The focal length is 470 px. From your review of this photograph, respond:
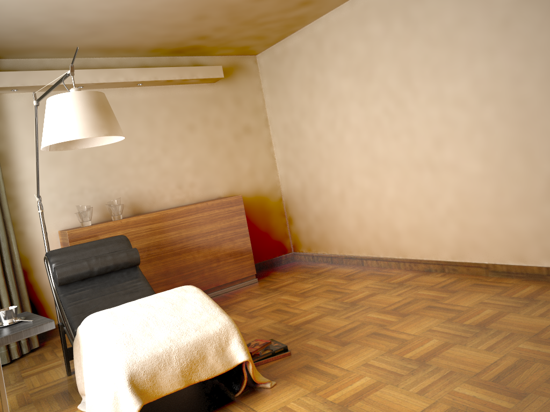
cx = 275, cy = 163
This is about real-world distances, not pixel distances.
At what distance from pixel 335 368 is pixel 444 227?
1.80 meters

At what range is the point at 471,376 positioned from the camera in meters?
2.10

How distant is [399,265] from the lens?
425 centimetres

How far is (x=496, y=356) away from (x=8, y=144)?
399 cm

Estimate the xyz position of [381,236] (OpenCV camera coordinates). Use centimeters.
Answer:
(99, 68, 439)

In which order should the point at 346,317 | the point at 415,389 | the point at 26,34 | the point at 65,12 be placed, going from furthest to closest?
the point at 26,34, the point at 65,12, the point at 346,317, the point at 415,389

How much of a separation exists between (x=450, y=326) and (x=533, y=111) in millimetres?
1507

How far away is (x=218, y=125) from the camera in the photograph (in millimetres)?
5258

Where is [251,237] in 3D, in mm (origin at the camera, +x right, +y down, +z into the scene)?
(-262, 837, 5319)

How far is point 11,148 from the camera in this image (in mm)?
4115

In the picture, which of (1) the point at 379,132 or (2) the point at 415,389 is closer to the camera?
(2) the point at 415,389

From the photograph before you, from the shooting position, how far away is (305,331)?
308 cm

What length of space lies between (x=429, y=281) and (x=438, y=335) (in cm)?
109

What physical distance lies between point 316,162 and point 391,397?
10.3ft

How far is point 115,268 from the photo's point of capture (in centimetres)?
332

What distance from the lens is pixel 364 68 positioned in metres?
4.27

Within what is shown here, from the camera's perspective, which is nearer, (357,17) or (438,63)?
(438,63)

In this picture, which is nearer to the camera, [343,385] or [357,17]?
[343,385]

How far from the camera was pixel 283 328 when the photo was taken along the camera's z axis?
3236 millimetres

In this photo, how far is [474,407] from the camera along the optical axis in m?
1.86

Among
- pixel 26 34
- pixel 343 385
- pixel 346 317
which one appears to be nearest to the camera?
pixel 343 385

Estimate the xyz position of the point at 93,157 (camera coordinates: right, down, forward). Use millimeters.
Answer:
(-1715, -51, 4488)

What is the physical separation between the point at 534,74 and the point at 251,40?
2817 mm
